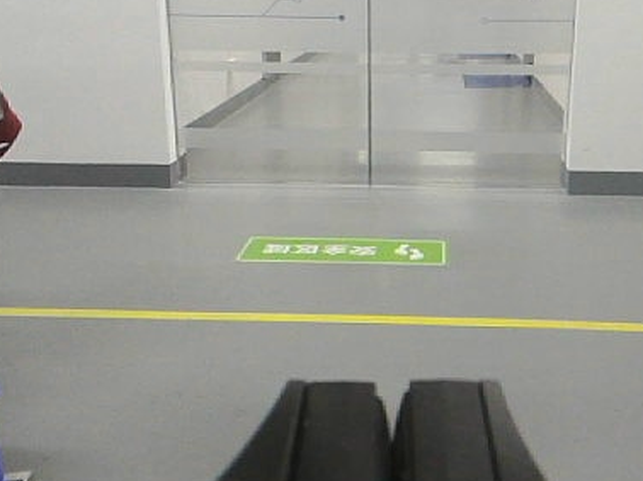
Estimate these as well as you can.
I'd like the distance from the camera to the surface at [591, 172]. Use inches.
Roughly 145.0 in

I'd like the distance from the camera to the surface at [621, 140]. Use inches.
Roughly 142.6 in

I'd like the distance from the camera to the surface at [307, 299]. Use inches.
Roughly 102.6 in

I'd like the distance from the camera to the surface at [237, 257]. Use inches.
Roughly 118.4 in

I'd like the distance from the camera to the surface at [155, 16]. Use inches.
Roughly 147.0 in

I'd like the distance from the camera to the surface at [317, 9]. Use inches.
Roughly 145.5 in

